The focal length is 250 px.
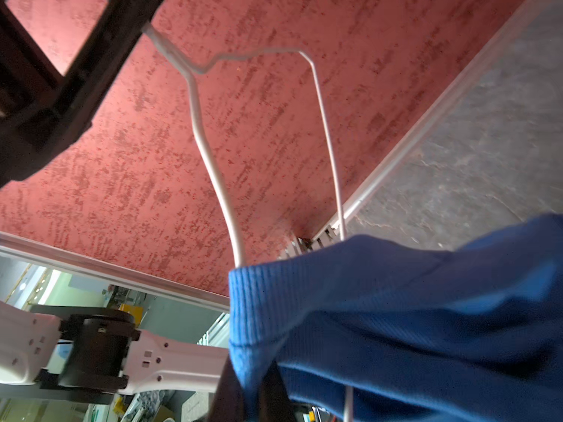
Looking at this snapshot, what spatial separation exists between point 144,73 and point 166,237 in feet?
1.11

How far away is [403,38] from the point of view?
471 millimetres

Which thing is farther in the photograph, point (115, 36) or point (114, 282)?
point (114, 282)

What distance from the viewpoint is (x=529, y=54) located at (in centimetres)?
40.7

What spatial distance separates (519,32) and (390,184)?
0.865 feet

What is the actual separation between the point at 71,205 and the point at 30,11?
1.042 feet

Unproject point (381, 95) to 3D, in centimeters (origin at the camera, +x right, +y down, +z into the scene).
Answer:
(18.8, -20.9, 51.9)

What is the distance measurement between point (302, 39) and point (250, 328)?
463 millimetres

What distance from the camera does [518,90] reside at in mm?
402

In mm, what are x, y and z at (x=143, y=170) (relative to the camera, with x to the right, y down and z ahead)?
(-281, -76, 475)

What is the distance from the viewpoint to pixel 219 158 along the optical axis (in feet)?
1.65

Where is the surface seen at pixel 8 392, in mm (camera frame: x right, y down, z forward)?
(-261, 163, 207)

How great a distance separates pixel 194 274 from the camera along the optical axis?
2.217 ft

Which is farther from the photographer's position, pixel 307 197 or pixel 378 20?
pixel 307 197

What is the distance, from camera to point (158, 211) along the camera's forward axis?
536mm

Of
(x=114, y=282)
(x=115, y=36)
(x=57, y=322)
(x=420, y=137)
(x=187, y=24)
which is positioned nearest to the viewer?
(x=115, y=36)

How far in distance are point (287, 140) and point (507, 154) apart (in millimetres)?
327

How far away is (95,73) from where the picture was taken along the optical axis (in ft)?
0.27

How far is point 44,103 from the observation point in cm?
7.6

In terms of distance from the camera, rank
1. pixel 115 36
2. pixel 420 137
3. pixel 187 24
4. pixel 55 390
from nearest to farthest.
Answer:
pixel 115 36 < pixel 55 390 < pixel 187 24 < pixel 420 137

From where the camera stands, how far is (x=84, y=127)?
0.303ft

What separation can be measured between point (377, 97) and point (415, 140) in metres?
0.10

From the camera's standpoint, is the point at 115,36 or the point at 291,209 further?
the point at 291,209
